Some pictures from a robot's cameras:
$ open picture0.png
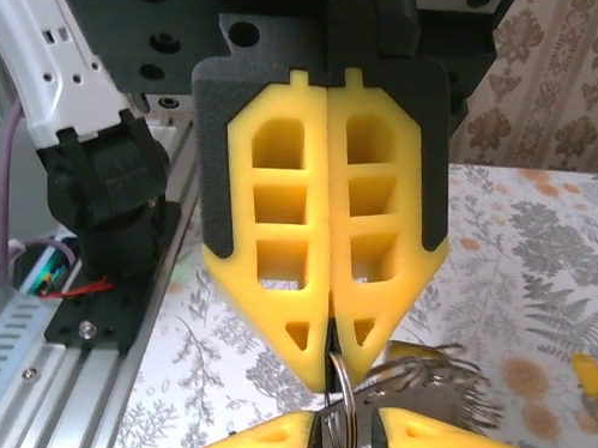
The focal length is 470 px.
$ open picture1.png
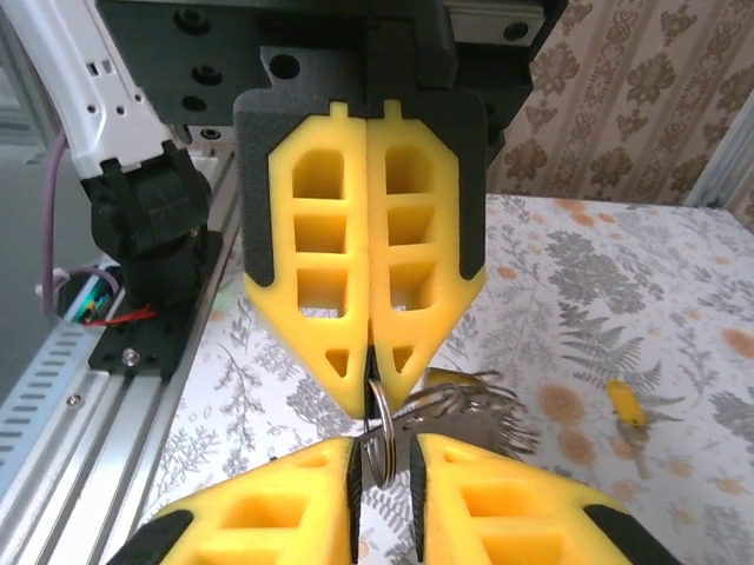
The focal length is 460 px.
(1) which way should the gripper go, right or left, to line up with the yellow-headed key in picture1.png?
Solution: right
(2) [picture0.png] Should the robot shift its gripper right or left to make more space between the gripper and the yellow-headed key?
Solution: left
